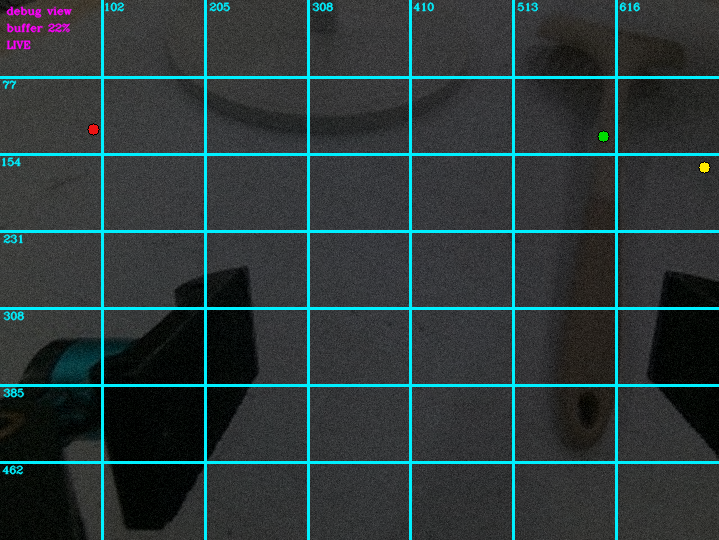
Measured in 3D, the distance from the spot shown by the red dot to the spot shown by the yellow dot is 36.6 centimeters.
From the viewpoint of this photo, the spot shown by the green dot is 25.7 centimeters away.
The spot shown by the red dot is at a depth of 29.3 centimeters.
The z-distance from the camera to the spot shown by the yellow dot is 28.3 centimeters.
